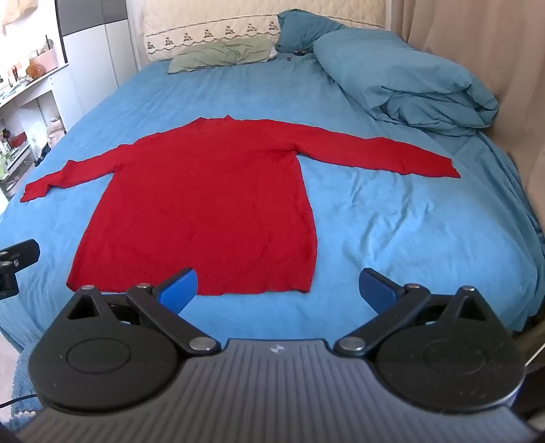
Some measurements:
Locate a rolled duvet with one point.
408,75
